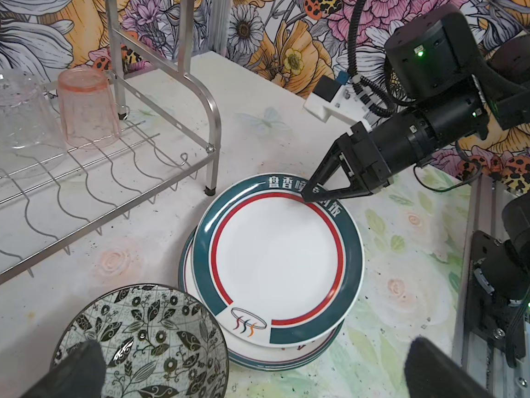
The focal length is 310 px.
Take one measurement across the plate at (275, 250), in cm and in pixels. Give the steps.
True size: about 19.3 cm
Opposite edges: (206, 211), (347, 312)
Size in the image = sqrt((347 - 206)^2 + (312 - 211)^2) = 173 px
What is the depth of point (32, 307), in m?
0.317
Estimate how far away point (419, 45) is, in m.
0.286
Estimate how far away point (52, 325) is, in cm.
30.9
